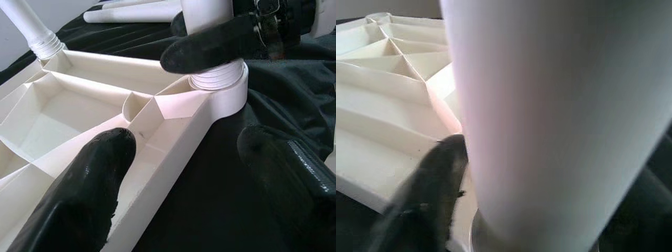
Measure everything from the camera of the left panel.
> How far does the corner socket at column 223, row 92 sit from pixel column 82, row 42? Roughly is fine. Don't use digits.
Forty centimetres
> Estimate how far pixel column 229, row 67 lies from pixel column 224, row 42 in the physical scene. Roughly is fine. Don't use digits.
Five centimetres
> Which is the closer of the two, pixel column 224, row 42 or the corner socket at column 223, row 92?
Pixel column 224, row 42
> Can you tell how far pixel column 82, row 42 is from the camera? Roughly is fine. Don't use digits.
Forty-seven centimetres
